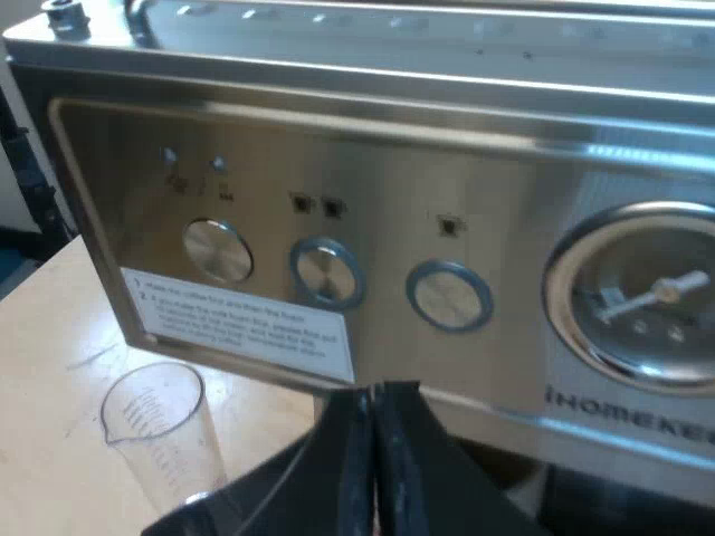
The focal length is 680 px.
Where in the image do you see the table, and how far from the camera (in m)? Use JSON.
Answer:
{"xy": [45, 370], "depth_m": 0.534}

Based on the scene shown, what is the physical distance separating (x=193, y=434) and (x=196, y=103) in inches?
9.25

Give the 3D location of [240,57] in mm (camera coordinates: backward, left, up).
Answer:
(-141, 26, 46)

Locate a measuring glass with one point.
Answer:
[156,419]

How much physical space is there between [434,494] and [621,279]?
0.254ft

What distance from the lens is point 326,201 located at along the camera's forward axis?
0.151 metres

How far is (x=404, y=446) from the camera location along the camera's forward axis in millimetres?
92

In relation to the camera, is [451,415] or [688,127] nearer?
[688,127]

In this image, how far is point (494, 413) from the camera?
0.562ft

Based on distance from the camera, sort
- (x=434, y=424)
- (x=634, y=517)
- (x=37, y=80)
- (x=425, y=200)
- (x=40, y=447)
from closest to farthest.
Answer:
(x=434, y=424) → (x=425, y=200) → (x=37, y=80) → (x=634, y=517) → (x=40, y=447)

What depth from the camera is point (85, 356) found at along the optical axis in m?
0.542

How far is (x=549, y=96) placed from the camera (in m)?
0.122

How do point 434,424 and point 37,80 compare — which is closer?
point 434,424

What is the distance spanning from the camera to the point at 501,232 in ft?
0.456

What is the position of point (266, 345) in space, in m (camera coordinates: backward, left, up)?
(-0.190, 0.028, -0.018)

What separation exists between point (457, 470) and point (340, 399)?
0.092 feet

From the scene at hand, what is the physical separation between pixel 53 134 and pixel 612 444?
0.155m

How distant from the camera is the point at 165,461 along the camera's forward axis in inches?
13.65

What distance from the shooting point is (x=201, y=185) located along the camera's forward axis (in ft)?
0.534
